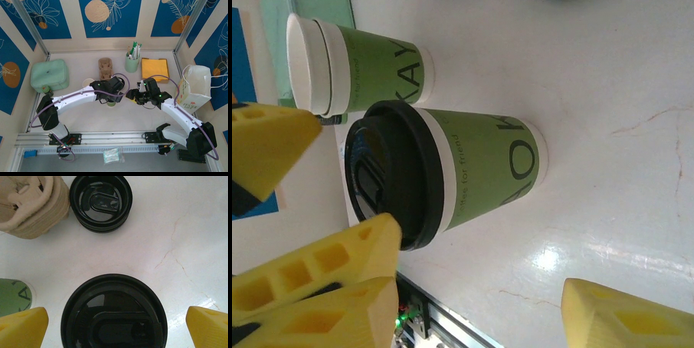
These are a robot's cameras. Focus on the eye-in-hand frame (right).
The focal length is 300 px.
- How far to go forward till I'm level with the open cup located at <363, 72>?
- Roughly 216 mm
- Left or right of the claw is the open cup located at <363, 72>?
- Left
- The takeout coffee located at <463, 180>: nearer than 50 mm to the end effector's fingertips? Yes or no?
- No
